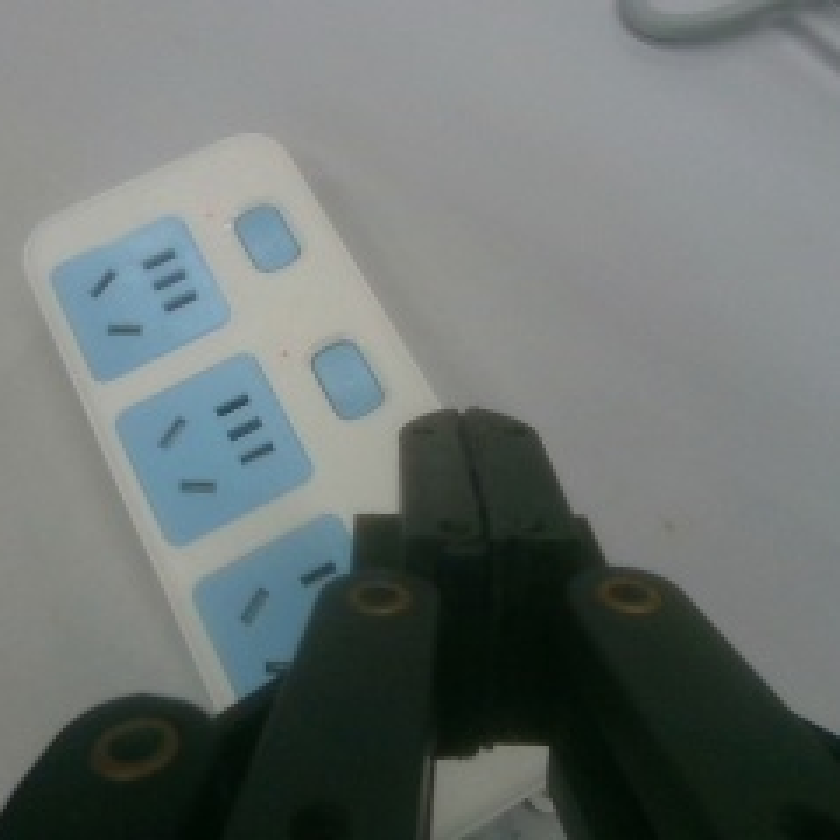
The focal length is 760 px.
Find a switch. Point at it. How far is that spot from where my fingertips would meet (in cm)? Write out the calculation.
Where the fingertips would meet: at (454, 464), depth: about 11.2 cm
Switch: at (348, 379), depth: about 17.0 cm
Forward = object depth - fingertip depth = 17.0 - 11.2 = 5.8 cm
Right of the fingertips: about -1.9 cm
Down from the fingertips: about -1.5 cm
Straight-line distance = sqrt(forward^2 + right^2 + down^2) = sqrt(5.8^2 + (-1.9)^2 + (-1.5)^2) = 6.3 cm
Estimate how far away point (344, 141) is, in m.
0.226
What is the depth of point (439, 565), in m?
0.080
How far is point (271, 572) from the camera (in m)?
0.156
